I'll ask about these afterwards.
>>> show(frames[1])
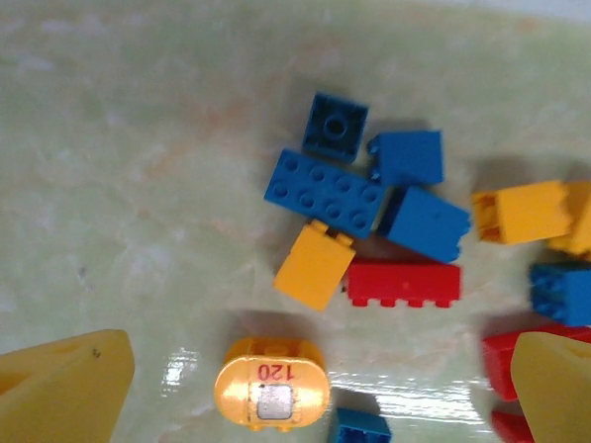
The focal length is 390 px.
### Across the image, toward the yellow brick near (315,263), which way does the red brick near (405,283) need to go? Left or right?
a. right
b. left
b. left

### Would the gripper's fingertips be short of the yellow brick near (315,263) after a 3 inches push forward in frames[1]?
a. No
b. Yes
b. Yes

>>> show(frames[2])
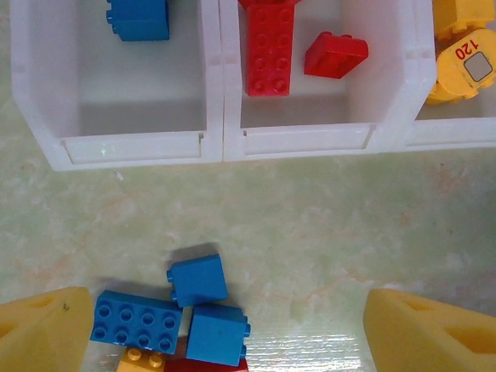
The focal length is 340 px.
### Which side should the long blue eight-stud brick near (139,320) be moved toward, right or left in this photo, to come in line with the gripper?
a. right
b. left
a. right

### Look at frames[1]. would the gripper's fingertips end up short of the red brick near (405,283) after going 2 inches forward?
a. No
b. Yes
b. Yes

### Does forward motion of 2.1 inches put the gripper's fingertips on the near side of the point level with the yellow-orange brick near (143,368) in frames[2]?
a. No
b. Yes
b. Yes

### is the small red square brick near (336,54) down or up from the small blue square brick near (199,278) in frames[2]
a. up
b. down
a. up

